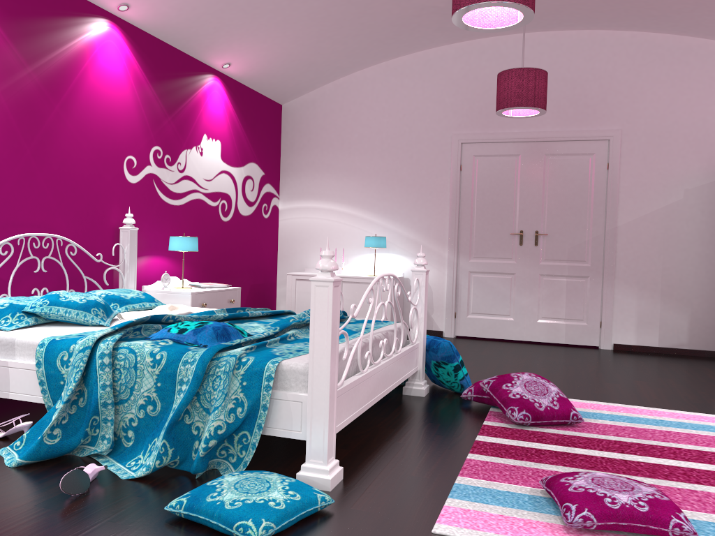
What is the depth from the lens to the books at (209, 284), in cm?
513.5
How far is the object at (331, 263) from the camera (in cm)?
658.6
